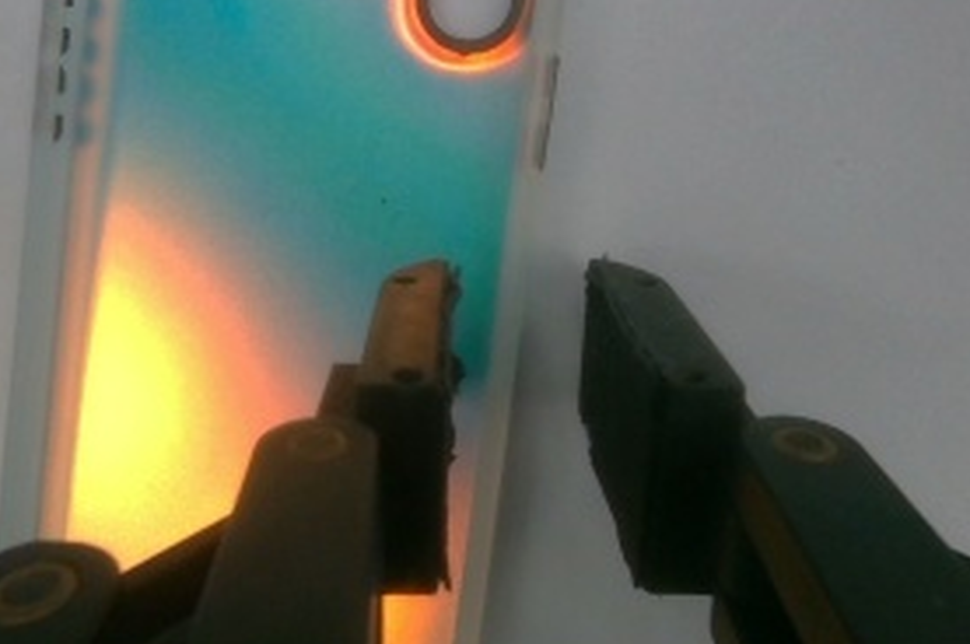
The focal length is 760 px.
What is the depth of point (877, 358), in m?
0.117
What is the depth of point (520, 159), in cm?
11.9
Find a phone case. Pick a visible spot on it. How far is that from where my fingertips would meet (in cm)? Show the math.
Where the fingertips would meet: at (510, 314), depth ≈ 11.2 cm
Phone case: at (288, 138), depth ≈ 12.1 cm
Forward = object depth - fingertip depth = 12.1 - 11.2 = 0.9 cm
Right of the fingertips ≈ -3.5 cm
Down from the fingertips ≈ -2.7 cm
Total distance = sqrt(forward^2 + right^2 + down^2) = sqrt(0.9^2 + (-3.5)^2 + (-2.7)^2) = 4.5 cm
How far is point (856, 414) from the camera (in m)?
0.118
